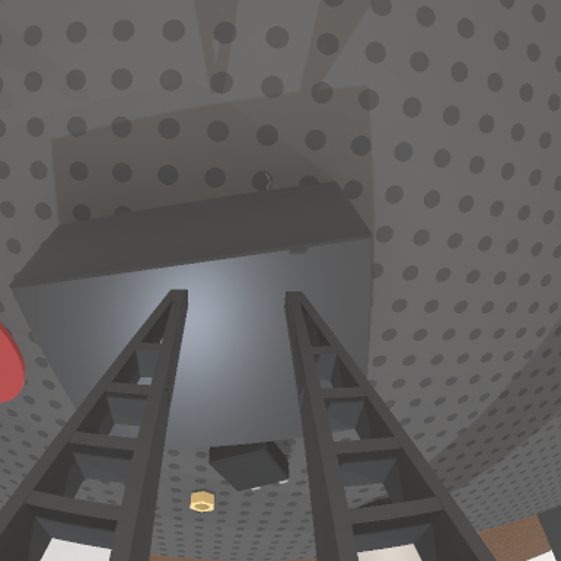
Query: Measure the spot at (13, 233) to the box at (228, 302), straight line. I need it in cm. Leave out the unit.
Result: 12.2
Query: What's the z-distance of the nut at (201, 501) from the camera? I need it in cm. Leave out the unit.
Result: 29.6
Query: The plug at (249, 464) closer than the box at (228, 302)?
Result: no
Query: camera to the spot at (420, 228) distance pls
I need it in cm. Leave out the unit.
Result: 19.0
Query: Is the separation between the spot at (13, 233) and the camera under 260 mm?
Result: yes
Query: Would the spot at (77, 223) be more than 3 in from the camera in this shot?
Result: yes
